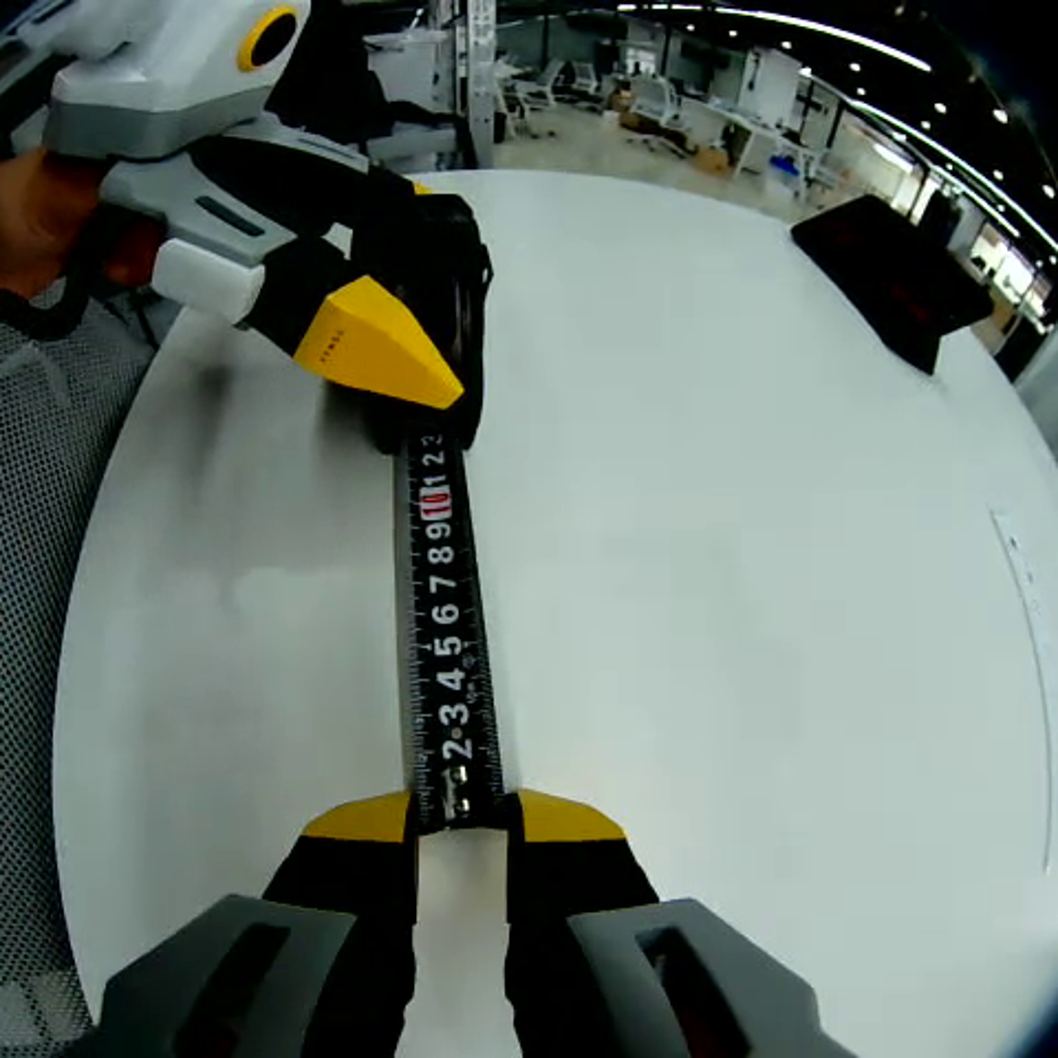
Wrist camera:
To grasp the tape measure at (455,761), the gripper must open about 0.9 inches.
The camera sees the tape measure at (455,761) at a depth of 4.3 inches.
